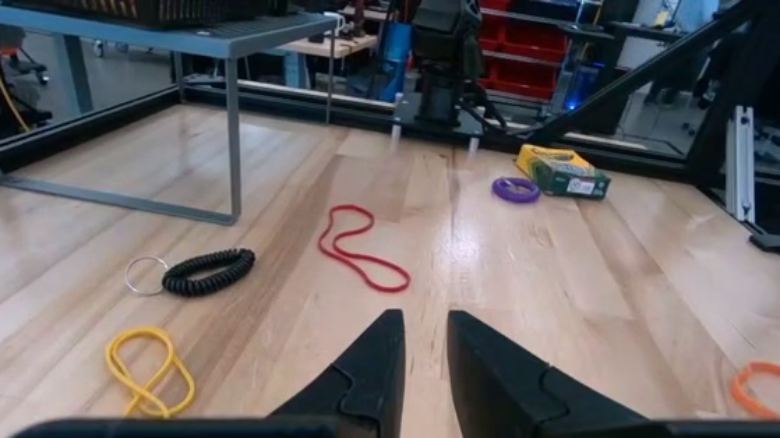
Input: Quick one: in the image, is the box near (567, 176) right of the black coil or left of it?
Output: right
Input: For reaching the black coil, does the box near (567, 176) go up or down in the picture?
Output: down
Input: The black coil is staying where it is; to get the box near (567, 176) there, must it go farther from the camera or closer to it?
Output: closer
